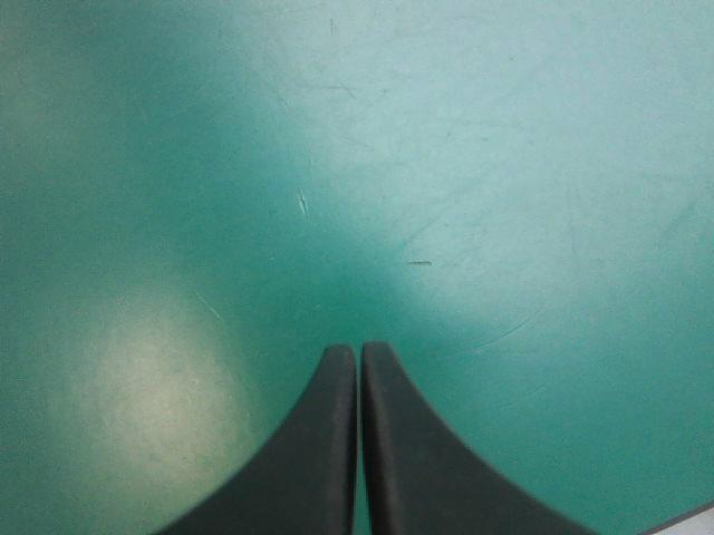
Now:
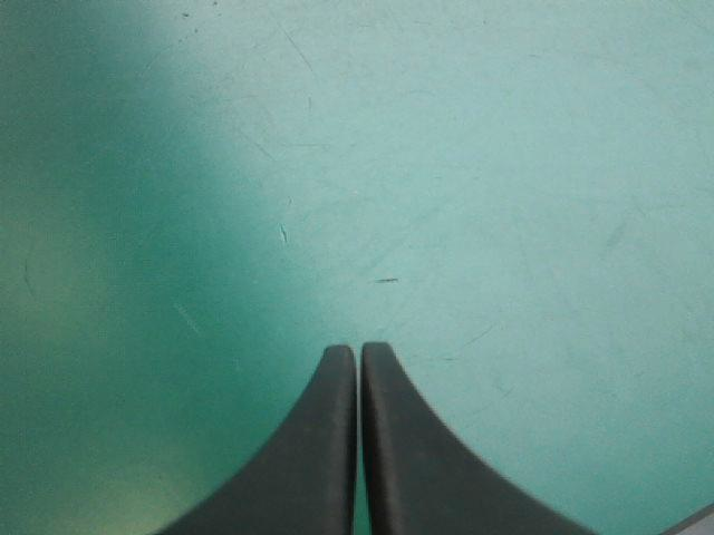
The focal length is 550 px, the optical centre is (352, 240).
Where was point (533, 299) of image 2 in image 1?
[577, 290]
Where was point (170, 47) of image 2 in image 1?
out of view
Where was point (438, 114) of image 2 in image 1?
[493, 53]
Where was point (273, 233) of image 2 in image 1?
[290, 201]
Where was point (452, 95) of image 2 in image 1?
[512, 26]
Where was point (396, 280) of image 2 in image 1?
[428, 263]
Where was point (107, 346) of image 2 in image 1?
[111, 323]
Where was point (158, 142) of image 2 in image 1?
[144, 73]
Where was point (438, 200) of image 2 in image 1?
[483, 168]
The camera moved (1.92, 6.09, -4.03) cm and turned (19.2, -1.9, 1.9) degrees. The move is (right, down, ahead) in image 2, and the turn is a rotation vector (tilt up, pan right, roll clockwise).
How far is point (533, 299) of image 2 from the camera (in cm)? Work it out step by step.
In image 1: (577, 290)
Lens distortion: small
With the camera's turn undone = (577, 290) rotated by (-19.2, 1.9, -1.9) degrees = (626, 483)
Parallax in y = 483 - 299 = 184 px
Pixels from centre = 483 - 240 = 243 px
Depth = (focal length × move down - pixels from centre × move ahead) / parallax = (550 × 6.09 - 243 × (-4.03)) / 184 = (3349.5 - (-979.29)) / 184 = 4328.79 / 184 = 23.5 cm
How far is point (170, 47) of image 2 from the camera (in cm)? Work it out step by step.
In image 1: out of view, so can't triangulate
Depth by eye ≈ 28.9 cm
